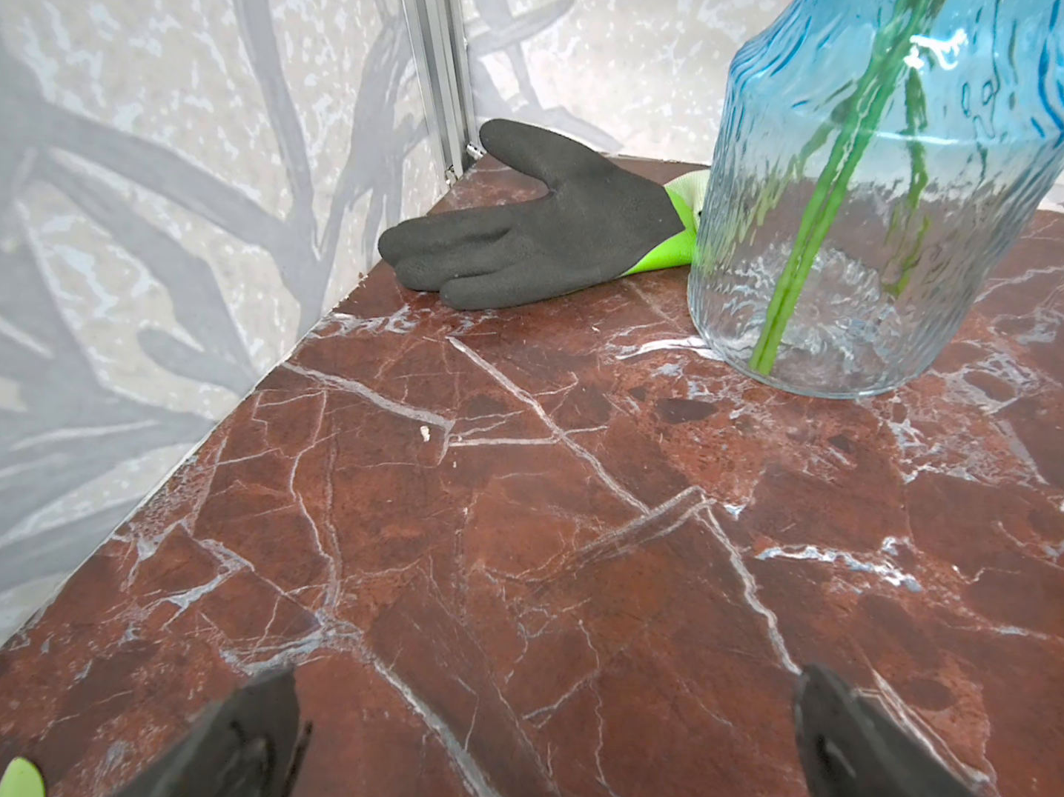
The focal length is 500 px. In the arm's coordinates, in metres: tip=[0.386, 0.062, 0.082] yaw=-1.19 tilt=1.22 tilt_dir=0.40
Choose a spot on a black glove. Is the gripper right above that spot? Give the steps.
Black glove: pixel (512, 254)
Spot straight below the gripper: (555, 771)
Gap right in the picture ≈ -0.019 m
Gap up in the picture ≈ 0.230 m
Picture right, in the arm's axes = (cos(yaw), sin(yaw)) = (cos(-1.19), sin(-1.19)) = (0.372, -0.928)
Picture up, in the arm's axes = (-sin(yaw), cos(yaw)) = (0.928, 0.372)
Move = gap right × picture right + gap up × picture up = -0.019 × (0.372, -0.928) + 0.230 × (0.928, 0.372) = (0.206, 0.103) m
Target = tip + move = (0.386, 0.062) + (0.206, 0.103) = (0.592, 0.165) m
Length of the move = √(0.206² + 0.103²) = 0.230 m
Lined up (within 0.02 m)? 0.230 ≥ 0.02, so no
